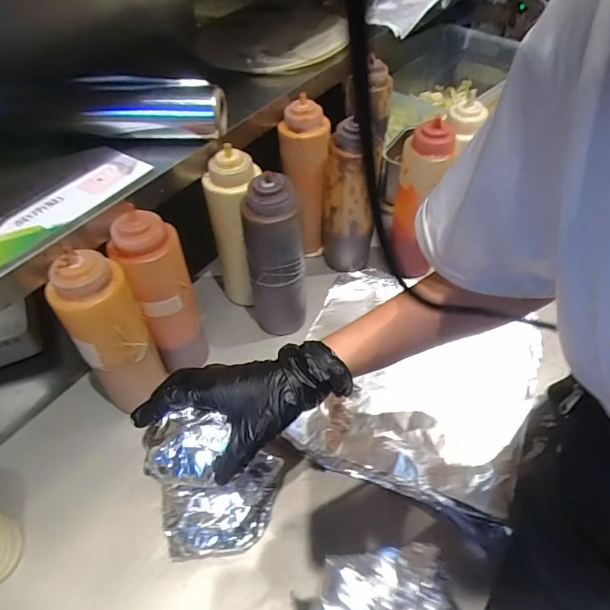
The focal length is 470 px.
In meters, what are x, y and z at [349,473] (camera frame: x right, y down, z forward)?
(0.054, 0.204, 0.570)

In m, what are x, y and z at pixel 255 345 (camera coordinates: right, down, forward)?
(-0.074, 0.060, 0.703)

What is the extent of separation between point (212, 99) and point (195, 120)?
32 mm

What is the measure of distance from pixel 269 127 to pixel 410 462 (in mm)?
487

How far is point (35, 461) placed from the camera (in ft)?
1.92

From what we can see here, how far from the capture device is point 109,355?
0.53m

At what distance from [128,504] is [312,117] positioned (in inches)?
21.77

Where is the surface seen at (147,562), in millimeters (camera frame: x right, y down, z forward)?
(-174, 284, 517)

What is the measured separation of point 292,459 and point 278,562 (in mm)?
115

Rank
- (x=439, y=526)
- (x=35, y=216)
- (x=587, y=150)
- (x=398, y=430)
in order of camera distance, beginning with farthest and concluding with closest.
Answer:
1. (x=398, y=430)
2. (x=439, y=526)
3. (x=35, y=216)
4. (x=587, y=150)

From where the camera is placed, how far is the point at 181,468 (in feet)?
1.27

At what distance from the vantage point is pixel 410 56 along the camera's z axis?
108.8 cm

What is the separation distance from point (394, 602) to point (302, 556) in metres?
0.25

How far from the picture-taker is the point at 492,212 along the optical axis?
319 mm

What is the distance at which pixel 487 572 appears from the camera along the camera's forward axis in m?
0.51

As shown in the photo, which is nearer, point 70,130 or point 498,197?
point 498,197

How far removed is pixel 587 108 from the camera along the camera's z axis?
0.706ft

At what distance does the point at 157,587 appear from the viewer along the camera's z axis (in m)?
0.50

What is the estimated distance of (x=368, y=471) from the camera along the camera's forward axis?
570 millimetres

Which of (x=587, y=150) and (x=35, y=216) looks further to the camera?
(x=35, y=216)

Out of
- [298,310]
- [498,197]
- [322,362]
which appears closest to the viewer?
[498,197]

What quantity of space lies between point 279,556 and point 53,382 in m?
0.40

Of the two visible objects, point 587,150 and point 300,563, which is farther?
point 300,563
